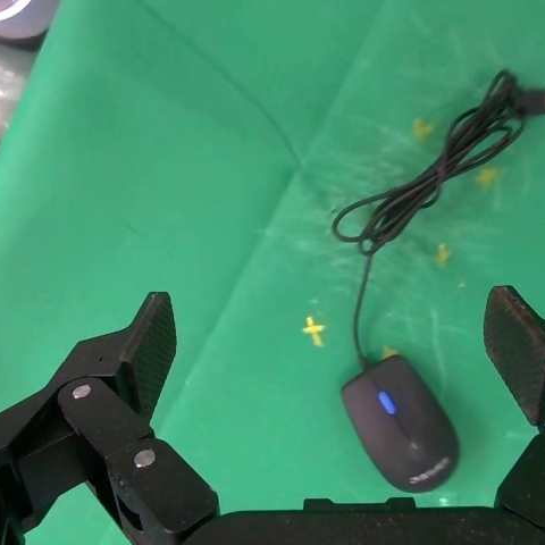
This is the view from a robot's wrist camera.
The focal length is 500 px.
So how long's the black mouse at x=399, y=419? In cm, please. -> 9.6 cm
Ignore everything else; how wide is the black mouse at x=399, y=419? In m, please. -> 0.060 m
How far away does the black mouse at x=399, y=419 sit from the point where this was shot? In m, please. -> 0.336 m
